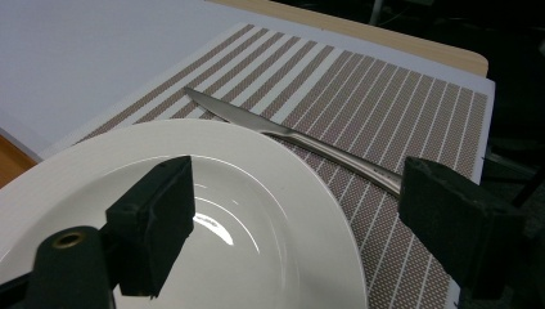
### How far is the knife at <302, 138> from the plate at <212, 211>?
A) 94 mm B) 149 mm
A)

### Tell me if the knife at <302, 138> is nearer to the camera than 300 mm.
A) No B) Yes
B)

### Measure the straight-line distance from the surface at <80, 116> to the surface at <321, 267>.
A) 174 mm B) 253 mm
B)

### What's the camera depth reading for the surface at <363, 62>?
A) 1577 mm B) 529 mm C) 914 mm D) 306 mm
D)

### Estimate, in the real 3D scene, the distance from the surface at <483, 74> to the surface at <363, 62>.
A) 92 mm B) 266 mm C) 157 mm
C)

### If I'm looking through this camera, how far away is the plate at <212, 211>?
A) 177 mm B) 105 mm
A)

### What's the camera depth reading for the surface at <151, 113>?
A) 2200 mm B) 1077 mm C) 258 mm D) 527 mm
C)

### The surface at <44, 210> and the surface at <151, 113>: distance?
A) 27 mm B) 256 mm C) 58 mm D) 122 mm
D)

